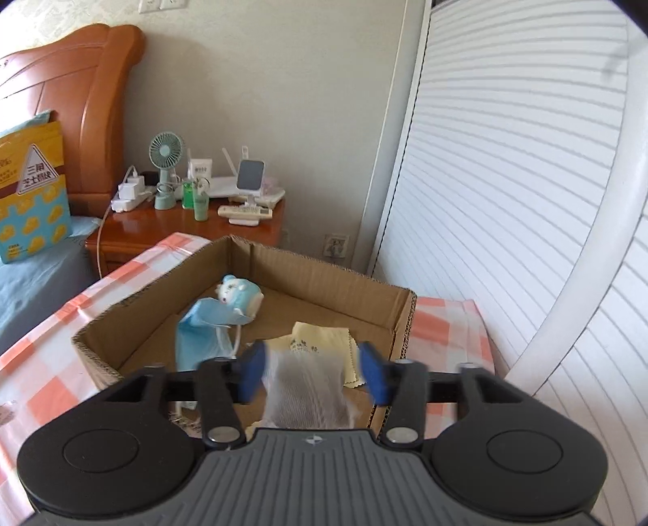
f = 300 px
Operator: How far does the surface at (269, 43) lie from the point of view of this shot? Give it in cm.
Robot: It's about 70 centimetres away.
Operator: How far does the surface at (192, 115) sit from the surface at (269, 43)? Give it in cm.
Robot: Roughly 33 centimetres.
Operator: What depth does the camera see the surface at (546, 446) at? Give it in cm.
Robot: The depth is 4 centimetres.
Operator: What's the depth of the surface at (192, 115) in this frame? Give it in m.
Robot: That's 0.80 metres.
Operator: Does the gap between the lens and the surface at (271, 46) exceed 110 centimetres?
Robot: No
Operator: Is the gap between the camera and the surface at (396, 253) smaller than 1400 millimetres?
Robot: Yes
